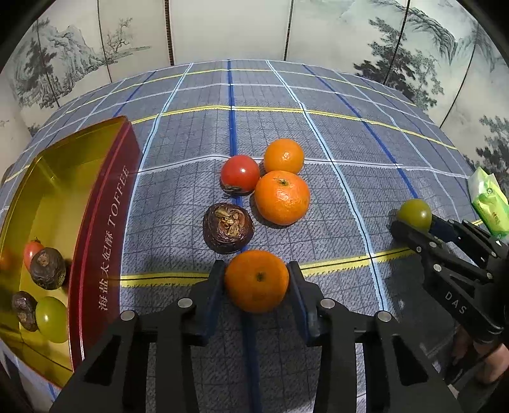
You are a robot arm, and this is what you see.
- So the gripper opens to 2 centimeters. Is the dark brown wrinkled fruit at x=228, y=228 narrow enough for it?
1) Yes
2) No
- 2
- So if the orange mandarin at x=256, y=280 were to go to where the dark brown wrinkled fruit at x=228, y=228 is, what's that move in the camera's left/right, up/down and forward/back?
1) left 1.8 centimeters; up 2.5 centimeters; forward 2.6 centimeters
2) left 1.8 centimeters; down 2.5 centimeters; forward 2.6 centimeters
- 1
